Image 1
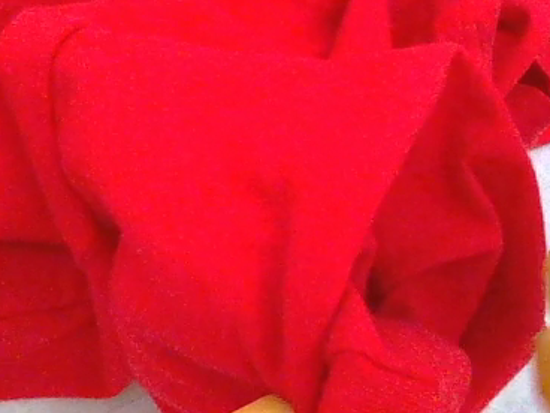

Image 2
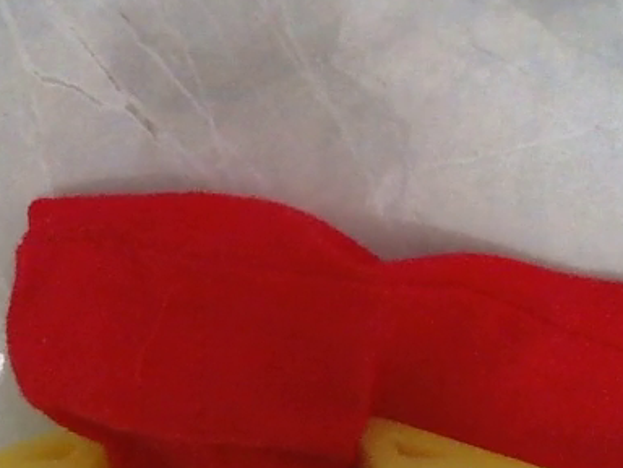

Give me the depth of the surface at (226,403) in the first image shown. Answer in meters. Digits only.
0.102

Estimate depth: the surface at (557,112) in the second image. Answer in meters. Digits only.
0.087

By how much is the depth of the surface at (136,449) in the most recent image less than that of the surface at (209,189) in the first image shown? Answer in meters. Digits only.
0.024

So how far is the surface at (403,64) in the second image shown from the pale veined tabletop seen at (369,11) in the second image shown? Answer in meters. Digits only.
0.008

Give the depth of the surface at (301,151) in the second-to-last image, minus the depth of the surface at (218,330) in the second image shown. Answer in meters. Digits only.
0.024

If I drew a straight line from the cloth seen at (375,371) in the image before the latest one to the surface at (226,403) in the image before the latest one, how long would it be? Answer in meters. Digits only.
0.037

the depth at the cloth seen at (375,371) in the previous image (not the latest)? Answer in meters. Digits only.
0.075

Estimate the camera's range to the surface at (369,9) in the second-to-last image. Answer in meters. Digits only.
0.191

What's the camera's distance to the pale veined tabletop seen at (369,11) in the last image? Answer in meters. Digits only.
0.080

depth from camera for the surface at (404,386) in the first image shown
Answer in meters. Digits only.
0.076

